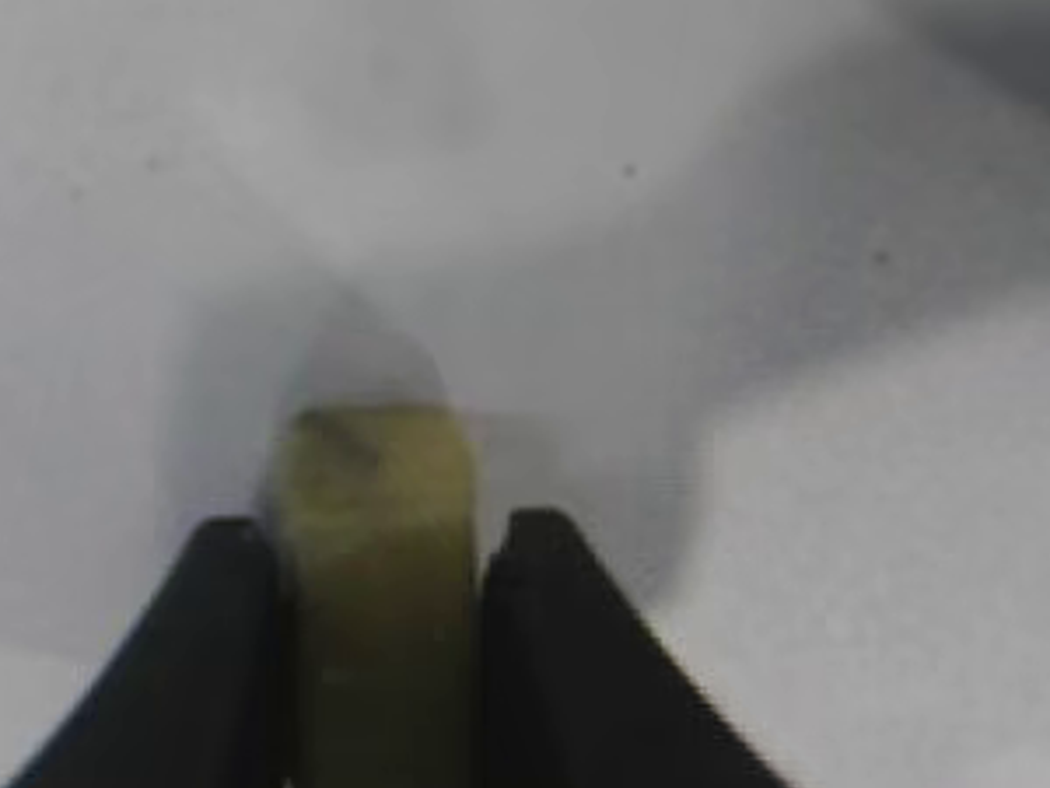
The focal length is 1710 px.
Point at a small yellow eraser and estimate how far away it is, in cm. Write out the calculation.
Pixel: (379, 660)
Edge pixels: (295, 696), (474, 696)
Size in pixels = 474 - 295 = 179 px
Real size ~ 1.1 cm
Depth = focal length * real size / size in pixels = 1710 * 1.1 / 179 = 10.5 cm
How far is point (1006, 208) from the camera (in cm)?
12.4
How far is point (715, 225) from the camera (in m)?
0.124
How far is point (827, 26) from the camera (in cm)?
12.1
